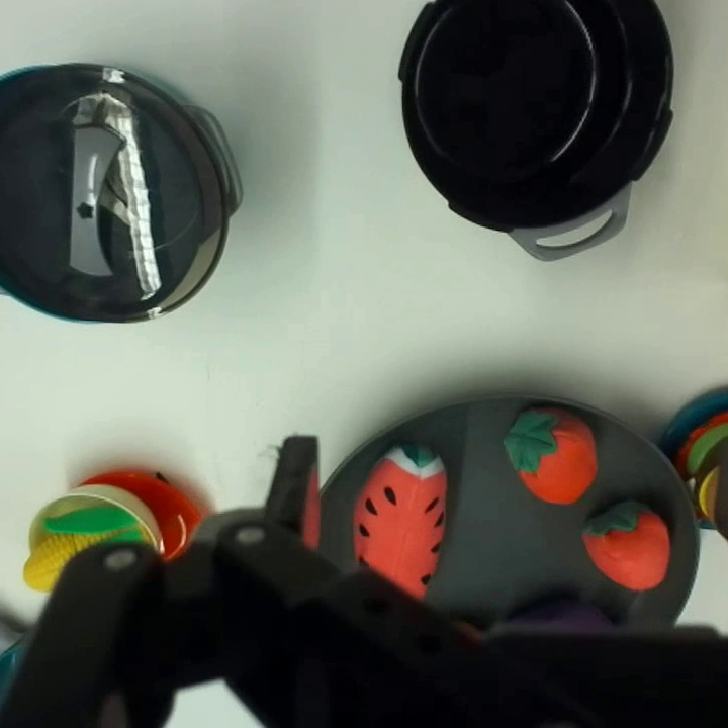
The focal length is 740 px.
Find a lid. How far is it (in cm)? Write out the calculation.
Pixel: (83, 168)
Endpoints: (86, 65), (86, 319)
Span in the image = 319 − 65 = 254 px
Actual span ≈ 10.9 cm
Depth = focal length × actual span ÷ span in the image = 740 × 10.9 ÷ 254 = 31.8 cm
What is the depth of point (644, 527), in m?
0.44
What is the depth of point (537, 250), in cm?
34.0
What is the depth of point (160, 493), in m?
0.47
